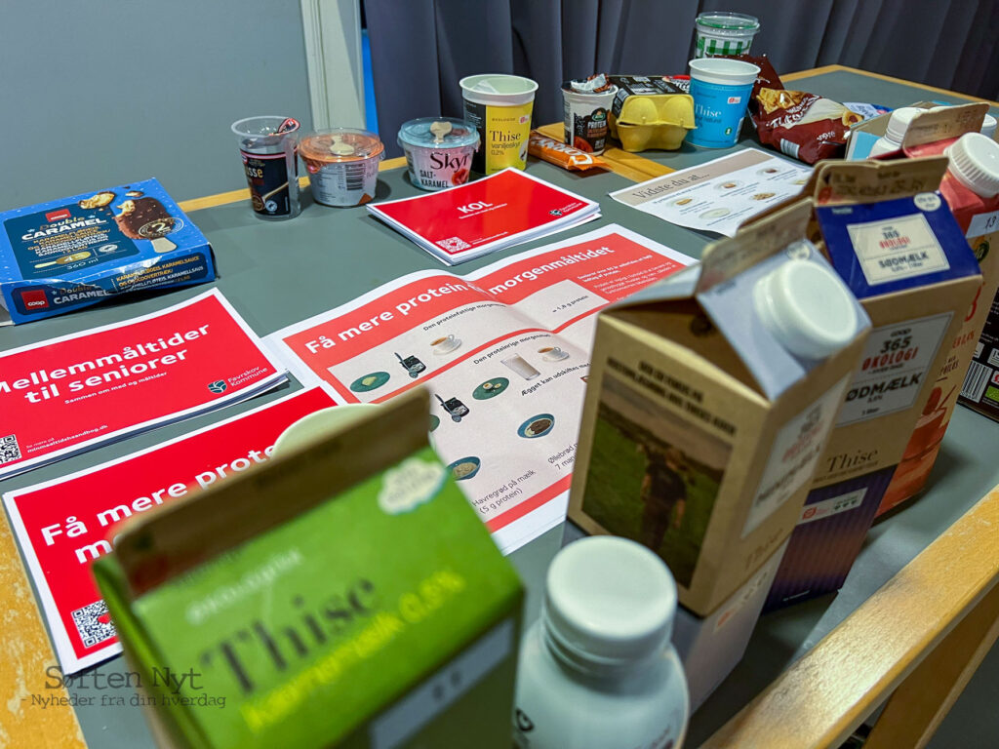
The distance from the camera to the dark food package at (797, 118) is 1080 mm.
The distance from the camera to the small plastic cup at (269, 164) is 855 mm.
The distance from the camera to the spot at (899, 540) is 565 mm.
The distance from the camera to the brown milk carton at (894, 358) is 442 mm.
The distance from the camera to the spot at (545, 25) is 1475 mm.
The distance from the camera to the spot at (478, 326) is 718 mm.
